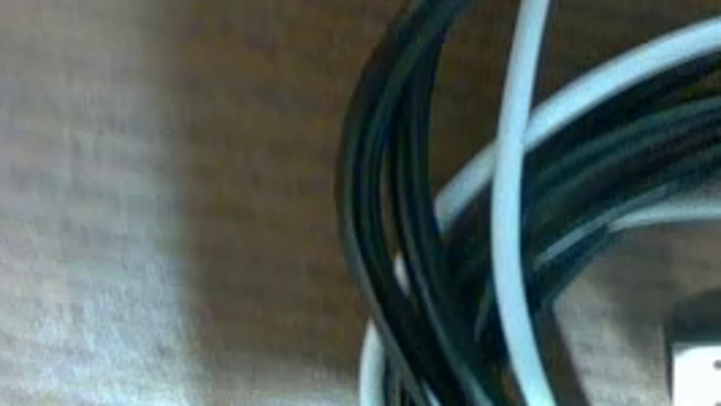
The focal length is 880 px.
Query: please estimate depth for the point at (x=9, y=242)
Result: approximately 11.6 cm
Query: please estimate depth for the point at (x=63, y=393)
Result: approximately 11.9 cm
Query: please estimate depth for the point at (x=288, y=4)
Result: approximately 10.9 cm
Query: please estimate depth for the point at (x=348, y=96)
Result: approximately 11.1 cm
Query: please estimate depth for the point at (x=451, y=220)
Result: approximately 10.8 cm
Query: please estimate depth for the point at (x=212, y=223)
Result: approximately 11.4 cm
